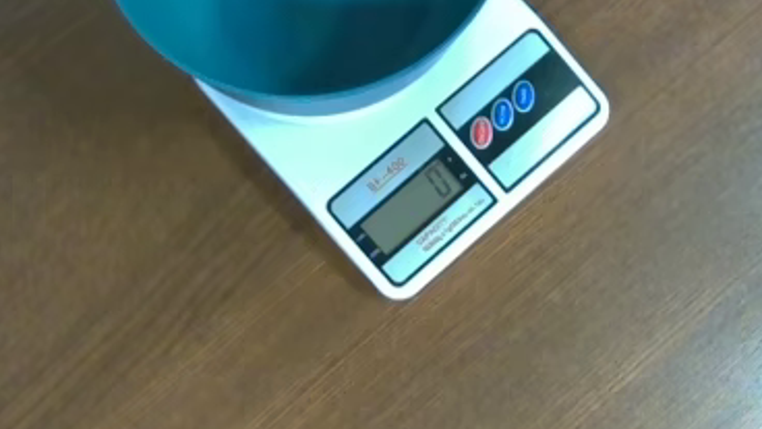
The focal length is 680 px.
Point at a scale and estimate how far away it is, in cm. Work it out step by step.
Pixel: (411, 170)
Edge pixels: (298, 197), (523, 1)
Span in the image = √((523 − 298)² + (197 − 1)²) = 298 px
True span ≈ 15.3 cm
Distance from the camera = focal length × true span ÷ span in the image = 680 × 15.3 ÷ 298 = 34.9 cm
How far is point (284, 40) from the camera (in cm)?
32.5
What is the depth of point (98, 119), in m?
0.36
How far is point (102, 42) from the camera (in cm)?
36.6
